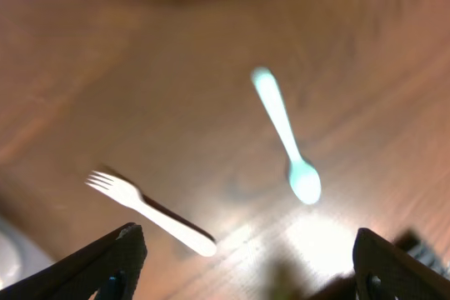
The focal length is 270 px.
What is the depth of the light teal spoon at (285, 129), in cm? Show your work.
Actual size ≈ 16.4 cm
Edge pixels: (263, 67), (313, 203)
Size in the image = sqrt((313 - 263)^2 + (203 - 67)^2) = 145 px
Depth = focal length * actual size / size in the image = 270 * 16.4 / 145 = 30.5 cm
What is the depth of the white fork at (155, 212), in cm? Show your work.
Actual size ≈ 16.9 cm
Edge pixels: (93, 174), (216, 250)
Size in the image = sqrt((216 - 93)^2 + (250 - 174)^2) = 145 px
Depth = focal length * actual size / size in the image = 270 * 16.9 / 145 = 31.5 cm
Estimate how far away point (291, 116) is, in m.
0.300
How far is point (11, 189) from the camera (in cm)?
30.9
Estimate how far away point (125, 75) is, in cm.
28.9
